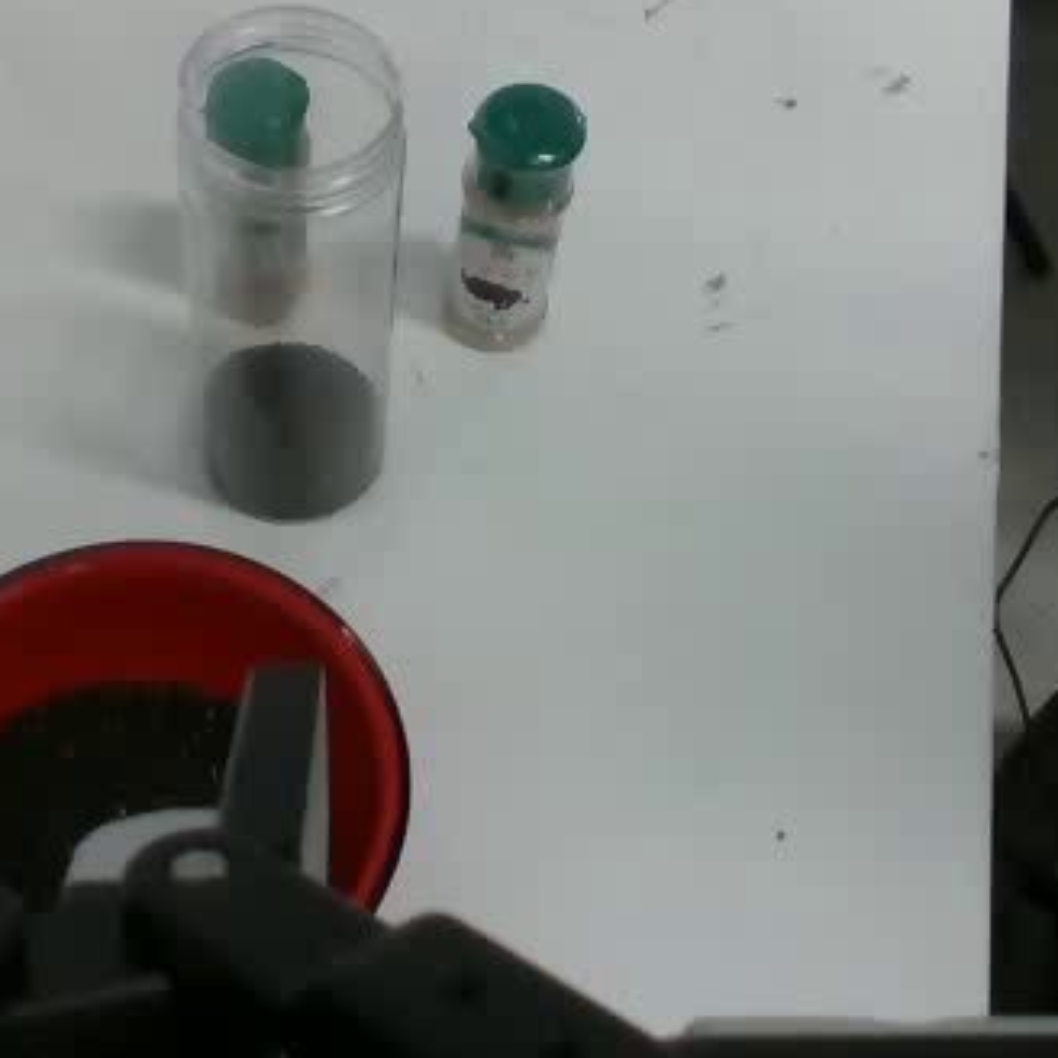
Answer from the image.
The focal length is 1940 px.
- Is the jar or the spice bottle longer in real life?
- The jar
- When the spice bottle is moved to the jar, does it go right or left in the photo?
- Left
